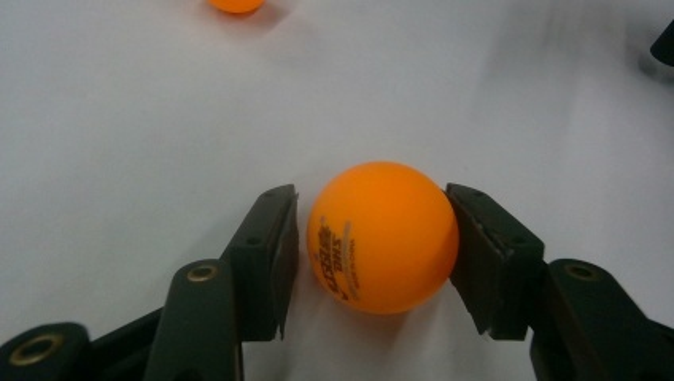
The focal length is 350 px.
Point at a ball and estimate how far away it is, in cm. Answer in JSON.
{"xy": [382, 229], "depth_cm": 6.5}
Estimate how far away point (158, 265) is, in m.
0.100
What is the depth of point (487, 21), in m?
0.207
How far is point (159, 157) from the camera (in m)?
0.120
